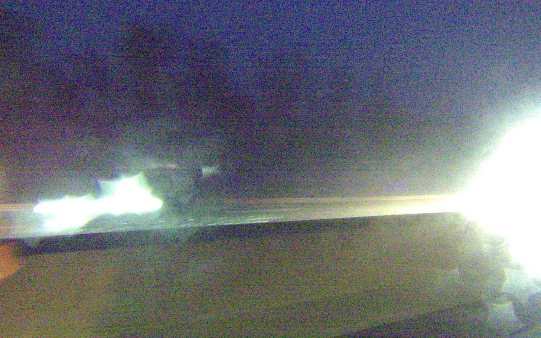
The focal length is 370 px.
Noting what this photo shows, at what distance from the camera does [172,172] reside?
4603 cm

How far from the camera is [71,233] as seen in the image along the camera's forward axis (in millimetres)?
4311

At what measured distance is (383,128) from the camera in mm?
66919

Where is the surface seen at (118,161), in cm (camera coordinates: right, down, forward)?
(-1693, -85, 4249)

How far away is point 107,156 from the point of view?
142 ft

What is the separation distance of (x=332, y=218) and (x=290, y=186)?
800 cm

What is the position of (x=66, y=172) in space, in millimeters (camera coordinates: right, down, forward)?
(-21432, 377, 40459)

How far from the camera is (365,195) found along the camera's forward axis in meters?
27.4

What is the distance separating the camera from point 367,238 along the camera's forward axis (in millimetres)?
3859

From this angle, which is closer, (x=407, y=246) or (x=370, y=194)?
(x=407, y=246)

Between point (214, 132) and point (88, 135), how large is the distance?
15089 millimetres

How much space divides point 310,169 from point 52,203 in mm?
19656

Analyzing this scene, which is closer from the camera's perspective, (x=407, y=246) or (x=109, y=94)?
(x=407, y=246)

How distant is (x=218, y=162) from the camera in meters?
50.6

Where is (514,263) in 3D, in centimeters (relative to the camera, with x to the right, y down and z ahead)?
(346, 129, 491)

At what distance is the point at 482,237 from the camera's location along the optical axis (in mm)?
4722

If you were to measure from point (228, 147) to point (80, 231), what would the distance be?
45.8 meters

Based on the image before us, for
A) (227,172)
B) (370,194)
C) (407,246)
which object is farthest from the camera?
(227,172)

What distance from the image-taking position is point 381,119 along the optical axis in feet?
220

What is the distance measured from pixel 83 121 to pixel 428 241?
137 feet

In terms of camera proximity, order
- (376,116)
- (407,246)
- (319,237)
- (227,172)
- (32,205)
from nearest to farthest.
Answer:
(319,237), (407,246), (32,205), (227,172), (376,116)

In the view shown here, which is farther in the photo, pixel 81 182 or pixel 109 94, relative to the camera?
pixel 109 94

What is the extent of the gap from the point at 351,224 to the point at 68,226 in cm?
329
